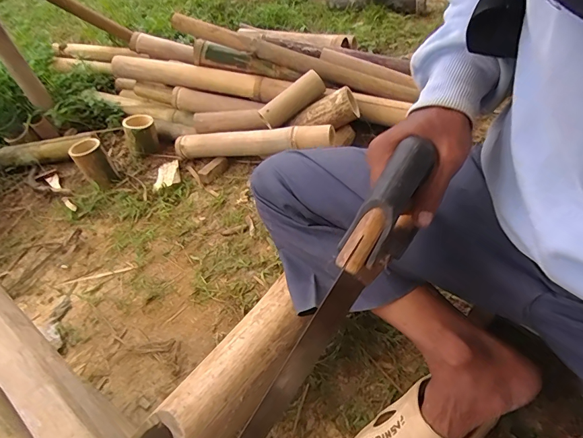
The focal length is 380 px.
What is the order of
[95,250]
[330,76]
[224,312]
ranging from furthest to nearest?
[330,76]
[95,250]
[224,312]

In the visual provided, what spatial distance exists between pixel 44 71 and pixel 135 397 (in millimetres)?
1121

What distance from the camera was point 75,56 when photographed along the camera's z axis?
1246 millimetres

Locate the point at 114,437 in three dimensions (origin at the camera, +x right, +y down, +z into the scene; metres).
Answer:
(-0.184, 0.227, 0.393)

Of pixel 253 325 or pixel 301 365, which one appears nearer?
pixel 253 325

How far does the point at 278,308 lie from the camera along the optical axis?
52.3 cm

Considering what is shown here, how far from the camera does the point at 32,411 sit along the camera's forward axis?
40.0 cm

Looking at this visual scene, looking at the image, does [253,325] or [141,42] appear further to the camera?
[141,42]

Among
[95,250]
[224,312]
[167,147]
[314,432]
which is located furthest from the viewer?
[167,147]

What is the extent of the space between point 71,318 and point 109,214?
0.288 meters

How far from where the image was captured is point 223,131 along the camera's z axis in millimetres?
999

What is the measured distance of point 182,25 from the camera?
3.227 ft

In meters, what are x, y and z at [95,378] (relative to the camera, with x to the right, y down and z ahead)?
(-0.328, 0.266, 0.633)

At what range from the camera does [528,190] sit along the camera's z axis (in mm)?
308

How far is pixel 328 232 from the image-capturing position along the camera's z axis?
1.599 feet

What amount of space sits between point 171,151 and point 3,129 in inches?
19.89

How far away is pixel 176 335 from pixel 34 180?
0.702 metres

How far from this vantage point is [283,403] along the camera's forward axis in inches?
22.30

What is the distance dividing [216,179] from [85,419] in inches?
26.18

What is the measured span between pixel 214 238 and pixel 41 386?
1.523 feet

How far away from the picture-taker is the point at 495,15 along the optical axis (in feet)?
0.932

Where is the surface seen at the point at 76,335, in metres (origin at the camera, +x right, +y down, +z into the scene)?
(-0.392, 0.211, 0.689)

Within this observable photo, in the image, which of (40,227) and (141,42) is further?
(141,42)
